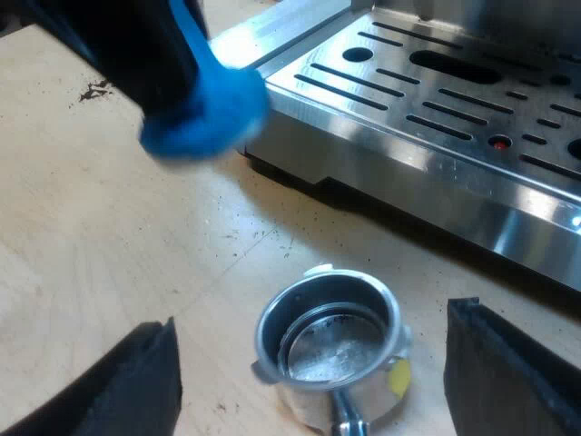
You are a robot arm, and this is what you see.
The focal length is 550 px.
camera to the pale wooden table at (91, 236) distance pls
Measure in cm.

about 33.2 centimetres

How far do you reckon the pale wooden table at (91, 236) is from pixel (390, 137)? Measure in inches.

about 7.3 inches

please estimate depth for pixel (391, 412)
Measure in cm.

about 23.5 centimetres

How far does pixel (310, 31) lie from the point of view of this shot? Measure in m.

about 0.387 metres

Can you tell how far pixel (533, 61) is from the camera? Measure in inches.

about 12.7 inches

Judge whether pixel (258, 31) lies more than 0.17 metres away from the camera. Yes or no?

yes

